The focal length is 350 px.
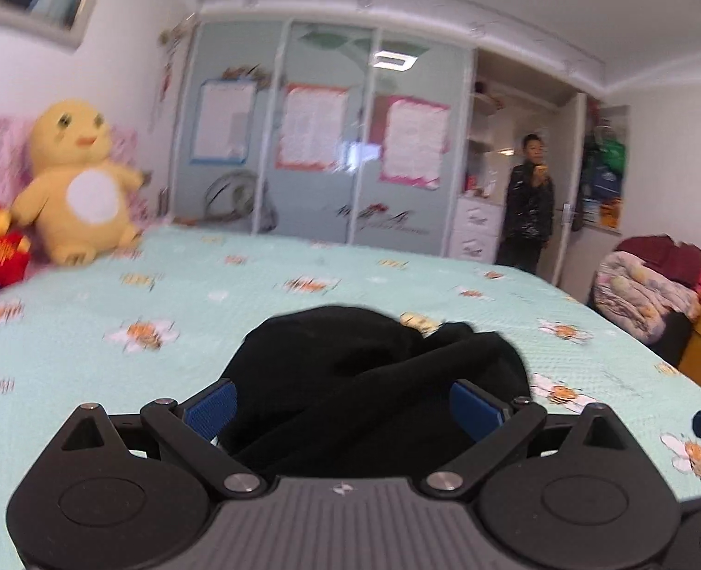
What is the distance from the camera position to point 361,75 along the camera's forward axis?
201.0cm

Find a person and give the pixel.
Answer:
[529, 202]

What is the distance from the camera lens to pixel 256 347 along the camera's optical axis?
0.283 meters

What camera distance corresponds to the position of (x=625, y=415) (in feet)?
1.452

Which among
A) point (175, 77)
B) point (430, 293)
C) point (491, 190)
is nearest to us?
point (430, 293)

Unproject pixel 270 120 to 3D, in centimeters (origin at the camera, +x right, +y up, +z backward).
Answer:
(-52.6, 110.6, -207.5)

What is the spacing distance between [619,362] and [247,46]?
8.658 ft

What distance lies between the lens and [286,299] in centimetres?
81.7

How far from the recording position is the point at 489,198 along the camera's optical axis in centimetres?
227.0

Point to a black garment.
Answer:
[348, 369]

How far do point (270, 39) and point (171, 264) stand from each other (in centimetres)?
189.0

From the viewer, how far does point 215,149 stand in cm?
210.4

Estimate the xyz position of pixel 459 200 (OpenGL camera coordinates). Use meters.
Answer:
(0.756, 0.589, -2.259)

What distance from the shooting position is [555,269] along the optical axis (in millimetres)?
2322

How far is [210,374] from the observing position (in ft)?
1.586

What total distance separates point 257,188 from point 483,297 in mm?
1718

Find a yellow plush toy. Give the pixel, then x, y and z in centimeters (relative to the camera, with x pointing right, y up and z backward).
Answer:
[76,184], at (-87.0, 33.4, -80.1)

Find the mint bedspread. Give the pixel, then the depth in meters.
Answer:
(94, 369), 0.422 meters

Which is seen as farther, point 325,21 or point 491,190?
point 491,190

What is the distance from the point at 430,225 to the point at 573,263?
1.328 m

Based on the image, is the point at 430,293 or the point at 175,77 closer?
the point at 430,293
